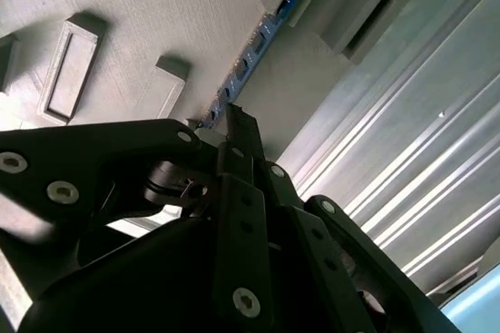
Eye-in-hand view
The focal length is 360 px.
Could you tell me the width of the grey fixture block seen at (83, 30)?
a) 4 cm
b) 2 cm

b

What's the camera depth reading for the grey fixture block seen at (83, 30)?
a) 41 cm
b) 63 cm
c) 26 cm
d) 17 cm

d

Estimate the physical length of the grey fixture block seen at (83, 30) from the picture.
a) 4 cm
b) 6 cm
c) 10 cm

b

